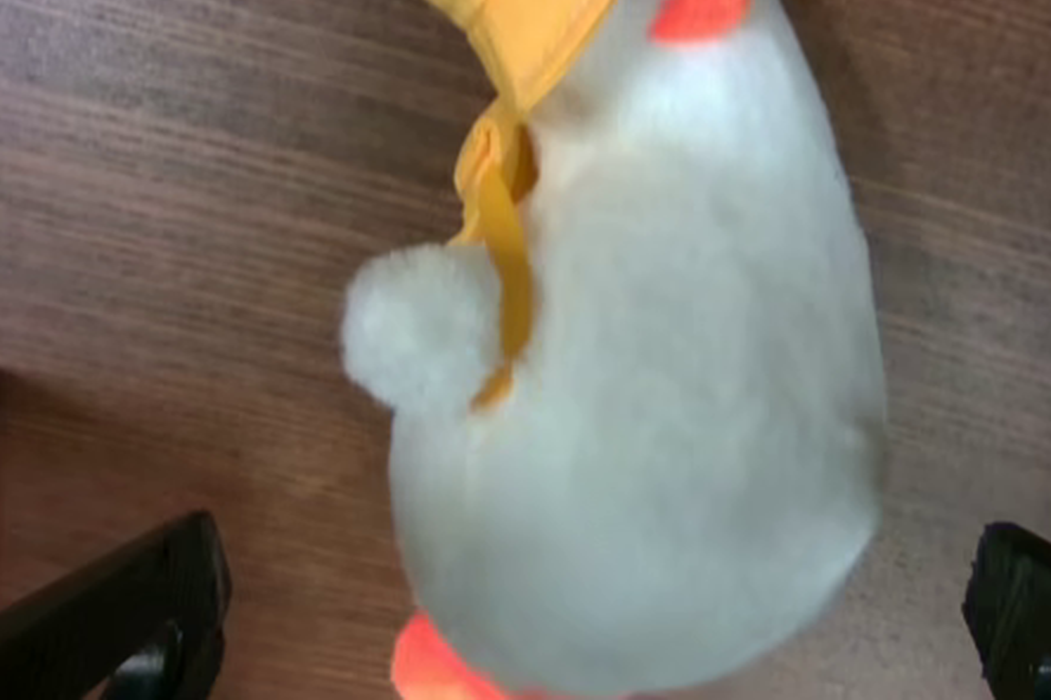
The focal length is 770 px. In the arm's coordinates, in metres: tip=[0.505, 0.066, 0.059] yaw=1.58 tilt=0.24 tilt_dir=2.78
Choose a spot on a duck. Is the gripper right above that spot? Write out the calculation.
Duck: at (614, 353)
Going straight down, the gripper lands at: (609, 553)
Offset right in the image ≈ 0.001 m
Offset up in the image ≈ 0.024 m
Image right, in the arm's axes = (cos(yaw), sin(yaw)) = (cos(1.58), sin(1.58)) = (-0.009, 1.000)
Image up, in the arm's axes = (-sin(yaw), cos(yaw)) = (-1.000, -0.009)
Move = offset right · image right + offset up · image up = 0.001 · (-0.009, 1.000) + 0.024 · (-1.000, -0.009) = (-0.024, 0.001) m
Goal = tip + move = (0.505, 0.066) + (-0.024, 0.001) = (0.481, 0.067) m
Length of the move = √((-0.024)² + 0.001²) = 0.024 m
Lined up (within 0.02 m)? 0.024 ≥ 0.02, so no
